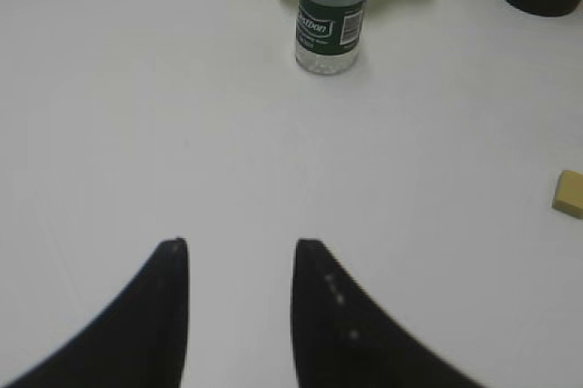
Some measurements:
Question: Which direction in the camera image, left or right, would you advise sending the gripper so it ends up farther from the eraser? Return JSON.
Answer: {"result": "left"}

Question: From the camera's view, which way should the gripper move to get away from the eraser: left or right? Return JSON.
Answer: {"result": "left"}

